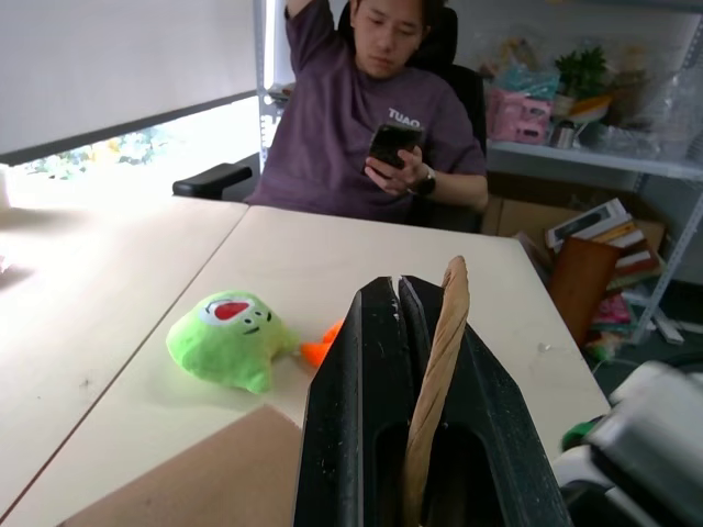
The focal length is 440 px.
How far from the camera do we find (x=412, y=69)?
1001mm

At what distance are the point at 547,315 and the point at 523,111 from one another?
1190mm

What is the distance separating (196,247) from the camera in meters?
0.536

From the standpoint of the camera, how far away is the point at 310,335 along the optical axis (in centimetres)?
40.4

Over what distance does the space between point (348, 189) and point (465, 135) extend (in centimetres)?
33.9

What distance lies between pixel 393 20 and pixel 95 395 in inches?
32.97

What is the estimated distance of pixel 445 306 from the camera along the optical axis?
7.1 cm

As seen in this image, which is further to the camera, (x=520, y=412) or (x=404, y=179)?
(x=404, y=179)

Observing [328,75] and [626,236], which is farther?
[626,236]

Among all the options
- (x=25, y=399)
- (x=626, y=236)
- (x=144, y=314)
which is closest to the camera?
(x=25, y=399)

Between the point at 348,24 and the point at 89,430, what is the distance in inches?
37.26

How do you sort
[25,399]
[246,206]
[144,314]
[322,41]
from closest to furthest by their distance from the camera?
[25,399] → [144,314] → [246,206] → [322,41]

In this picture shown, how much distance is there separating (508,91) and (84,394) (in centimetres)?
151.4

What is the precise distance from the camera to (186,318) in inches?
13.34

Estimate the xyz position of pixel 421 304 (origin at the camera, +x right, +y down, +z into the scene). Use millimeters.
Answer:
(12, 7, 74)

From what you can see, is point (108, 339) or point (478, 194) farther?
point (478, 194)

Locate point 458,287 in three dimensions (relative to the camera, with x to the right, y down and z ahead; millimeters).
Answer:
(18, 4, 74)

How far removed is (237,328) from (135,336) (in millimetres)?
121

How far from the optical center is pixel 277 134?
996mm

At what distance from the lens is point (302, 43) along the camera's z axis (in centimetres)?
94.6

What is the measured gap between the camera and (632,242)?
1.367 meters

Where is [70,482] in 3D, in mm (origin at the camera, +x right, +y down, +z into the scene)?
(-173, 135, 262)

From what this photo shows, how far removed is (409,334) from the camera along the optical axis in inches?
2.83
